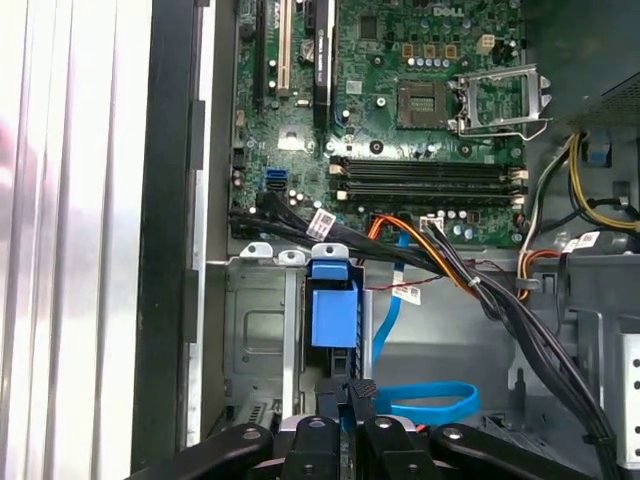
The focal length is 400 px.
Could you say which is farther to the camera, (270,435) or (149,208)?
(149,208)

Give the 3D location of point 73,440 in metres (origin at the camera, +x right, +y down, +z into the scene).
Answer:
(-0.208, 0.167, 0.334)

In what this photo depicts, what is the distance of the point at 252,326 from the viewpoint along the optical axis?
1.103ft

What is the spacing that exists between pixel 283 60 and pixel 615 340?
0.293m

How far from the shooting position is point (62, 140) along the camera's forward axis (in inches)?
13.74

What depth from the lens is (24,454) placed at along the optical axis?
0.332 m

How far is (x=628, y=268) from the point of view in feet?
0.719

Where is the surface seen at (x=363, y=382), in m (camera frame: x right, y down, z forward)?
(0.018, 0.055, 0.158)

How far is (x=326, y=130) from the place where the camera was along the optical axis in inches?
13.05

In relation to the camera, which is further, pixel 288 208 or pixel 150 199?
pixel 288 208

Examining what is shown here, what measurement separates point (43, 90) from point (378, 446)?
40.8cm

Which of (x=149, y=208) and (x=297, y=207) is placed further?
(x=297, y=207)

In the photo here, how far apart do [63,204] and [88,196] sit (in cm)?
2.3

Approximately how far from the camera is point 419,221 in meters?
0.317

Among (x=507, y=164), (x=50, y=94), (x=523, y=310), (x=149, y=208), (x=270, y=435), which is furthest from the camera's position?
(x=50, y=94)

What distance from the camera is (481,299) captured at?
26.9cm

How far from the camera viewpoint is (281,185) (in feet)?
1.056

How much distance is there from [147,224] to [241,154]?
170 millimetres

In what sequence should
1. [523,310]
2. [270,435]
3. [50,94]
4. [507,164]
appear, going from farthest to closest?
[50,94] → [507,164] → [523,310] → [270,435]

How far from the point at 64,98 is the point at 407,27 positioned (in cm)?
30.9

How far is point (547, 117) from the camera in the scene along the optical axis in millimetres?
310

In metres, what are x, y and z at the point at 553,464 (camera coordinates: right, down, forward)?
(0.057, 0.053, 0.095)

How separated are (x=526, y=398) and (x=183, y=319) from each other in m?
0.294
